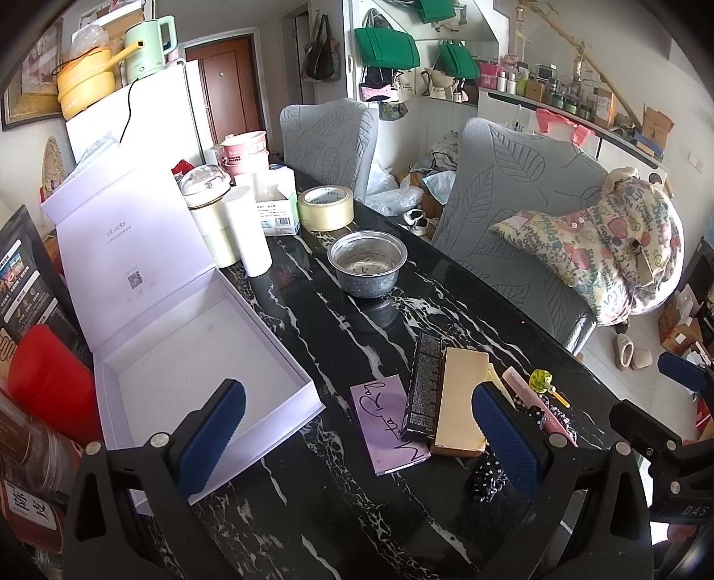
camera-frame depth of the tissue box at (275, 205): 17.0 in.
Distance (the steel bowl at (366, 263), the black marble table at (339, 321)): 4.1 in.
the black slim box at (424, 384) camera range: 9.4 in.
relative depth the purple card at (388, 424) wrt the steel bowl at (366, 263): -6.5 in.
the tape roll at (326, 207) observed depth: 17.7 in.
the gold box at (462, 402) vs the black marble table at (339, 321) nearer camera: The gold box.
